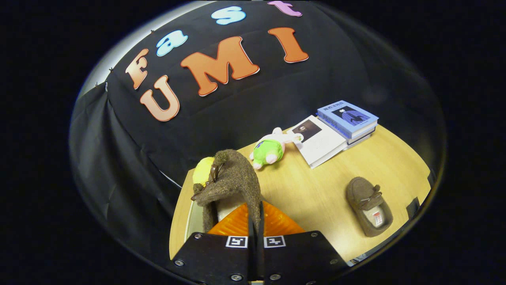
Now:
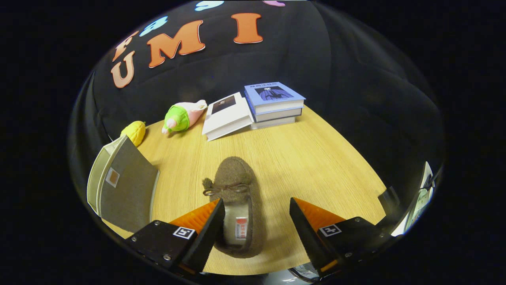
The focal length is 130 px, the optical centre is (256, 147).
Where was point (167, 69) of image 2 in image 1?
[223, 97]
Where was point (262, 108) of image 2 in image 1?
[355, 133]
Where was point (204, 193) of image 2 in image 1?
[358, 210]
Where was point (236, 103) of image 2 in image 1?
[321, 128]
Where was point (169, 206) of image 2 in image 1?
hidden
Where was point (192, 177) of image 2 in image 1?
[317, 202]
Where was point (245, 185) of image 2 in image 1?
[378, 195]
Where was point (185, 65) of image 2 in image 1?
[244, 91]
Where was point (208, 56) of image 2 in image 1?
[265, 78]
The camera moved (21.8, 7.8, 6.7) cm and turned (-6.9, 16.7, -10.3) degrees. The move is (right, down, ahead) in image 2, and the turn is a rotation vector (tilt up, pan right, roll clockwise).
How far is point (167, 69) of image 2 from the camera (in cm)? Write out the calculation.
Match in image 1: (223, 97)
Lens distortion: too large to triangulate
Estimated depth: about 46.3 cm
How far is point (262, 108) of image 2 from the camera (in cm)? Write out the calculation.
Match in image 1: (355, 133)
Lens distortion: too large to triangulate
Estimated depth: about 36.5 cm
